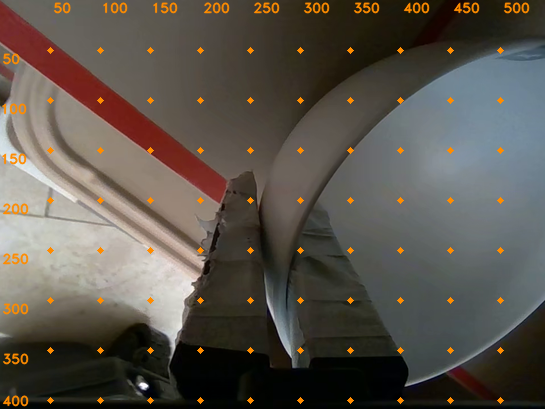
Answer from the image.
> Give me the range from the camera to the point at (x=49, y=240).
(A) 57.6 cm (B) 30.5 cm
(A) 57.6 cm
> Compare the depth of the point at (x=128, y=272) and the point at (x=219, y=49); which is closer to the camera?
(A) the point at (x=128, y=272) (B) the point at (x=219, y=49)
(B) the point at (x=219, y=49)
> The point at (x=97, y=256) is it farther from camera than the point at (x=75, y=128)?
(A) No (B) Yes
(B) Yes
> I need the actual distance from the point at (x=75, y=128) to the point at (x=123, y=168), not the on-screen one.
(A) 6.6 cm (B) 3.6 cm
(B) 3.6 cm
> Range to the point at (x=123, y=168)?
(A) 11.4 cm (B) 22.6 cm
(B) 22.6 cm
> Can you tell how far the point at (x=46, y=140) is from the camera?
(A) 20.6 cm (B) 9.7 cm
(A) 20.6 cm
